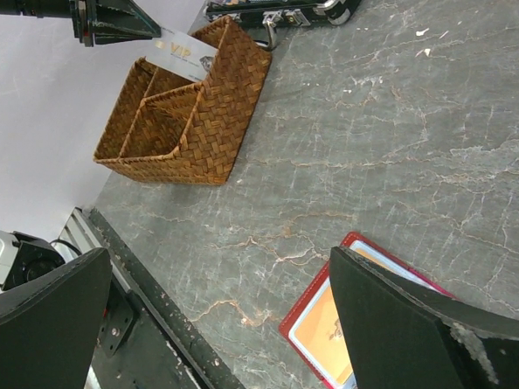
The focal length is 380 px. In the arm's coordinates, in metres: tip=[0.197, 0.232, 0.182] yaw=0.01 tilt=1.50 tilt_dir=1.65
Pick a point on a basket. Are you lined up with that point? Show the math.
Basket: pixel (163, 100)
Spot straight below the gripper: (398, 338)
Offset right in the image ≈ -0.203 m
Offset up in the image ≈ 0.342 m
Image right, in the arm's axes = (cos(yaw), sin(yaw)) = (cos(0.01), sin(0.01)) = (1.000, 0.010)
Image up, in the arm's axes = (-sin(yaw), cos(yaw)) = (-0.010, 1.000)
Move = offset right * image right + offset up * image up = -0.203 * (1.000, 0.010) + 0.342 * (-0.010, 1.000) = (-0.206, 0.340) m
New position = tip + move = (0.197, 0.232) + (-0.206, 0.340) = (-0.009, 0.572) m
Length of the move = sqrt((-0.206)^2 + 0.340^2) = 0.398 m
Lined up (within 0.02 m)? 0.398 >= 0.02, so no
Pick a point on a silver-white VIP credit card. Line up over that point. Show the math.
Silver-white VIP credit card: pixel (179, 52)
Spot straight below the gripper: (398, 338)
Offset right in the image ≈ -0.141 m
Offset up in the image ≈ 0.359 m
Image right, in the arm's axes = (cos(yaw), sin(yaw)) = (cos(0.01), sin(0.01)) = (1.000, 0.010)
Image up, in the arm's axes = (-sin(yaw), cos(yaw)) = (-0.010, 1.000)
Move = offset right * image right + offset up * image up = -0.141 * (1.000, 0.010) + 0.359 * (-0.010, 1.000) = (-0.145, 0.358) m
New position = tip + move = (0.197, 0.232) + (-0.145, 0.358) = (0.052, 0.590) m
Length of the move = sqrt((-0.145)^2 + 0.358^2) = 0.386 m
Already lined up (within 0.02 m)? 0.386 >= 0.02, so no
